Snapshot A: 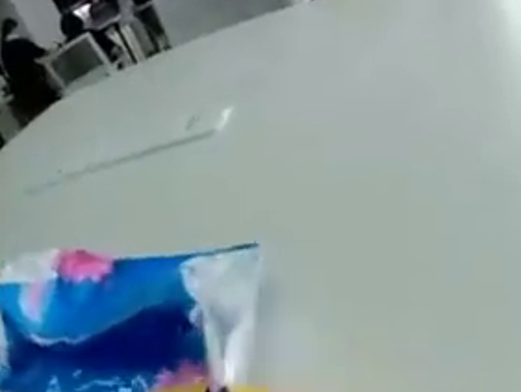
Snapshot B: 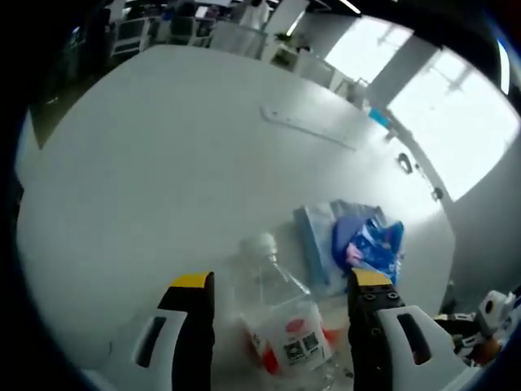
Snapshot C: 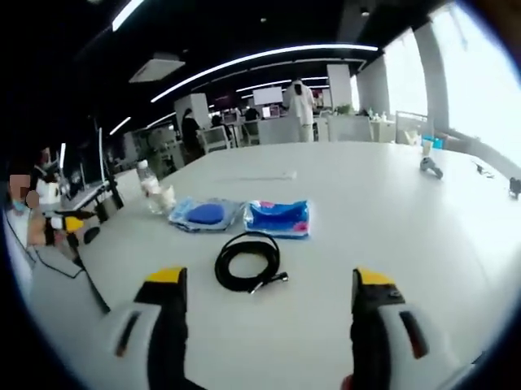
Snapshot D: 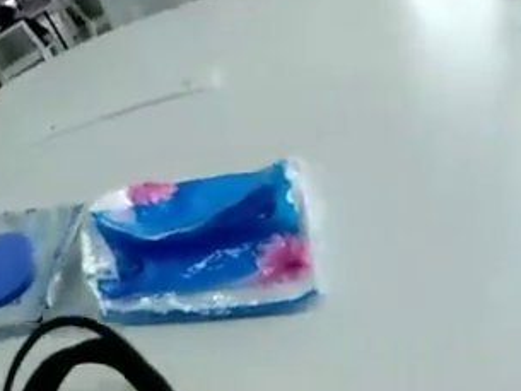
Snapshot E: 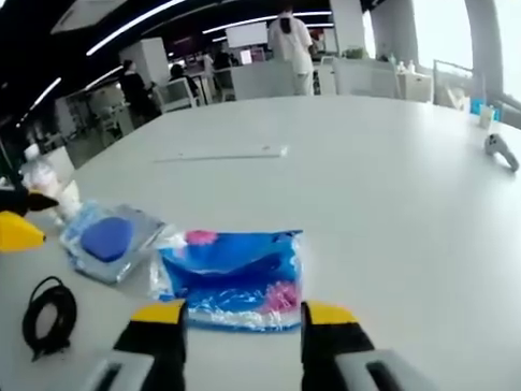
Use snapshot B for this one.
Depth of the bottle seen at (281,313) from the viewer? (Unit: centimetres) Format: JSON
{"estimate_cm": 9.4}
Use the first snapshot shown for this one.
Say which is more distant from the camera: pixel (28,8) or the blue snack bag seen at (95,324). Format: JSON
{"estimate": "pixel (28,8)"}
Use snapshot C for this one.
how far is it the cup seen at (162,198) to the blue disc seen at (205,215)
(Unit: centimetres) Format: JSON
{"estimate_cm": 14.4}
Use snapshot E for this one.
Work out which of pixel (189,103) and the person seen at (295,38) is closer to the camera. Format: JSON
{"estimate": "person seen at (295,38)"}
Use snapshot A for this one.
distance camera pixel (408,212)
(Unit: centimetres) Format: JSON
{"estimate_cm": 19.1}
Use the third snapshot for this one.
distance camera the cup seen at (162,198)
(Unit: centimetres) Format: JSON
{"estimate_cm": 41.2}
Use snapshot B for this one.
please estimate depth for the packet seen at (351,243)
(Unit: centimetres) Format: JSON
{"estimate_cm": 20.8}
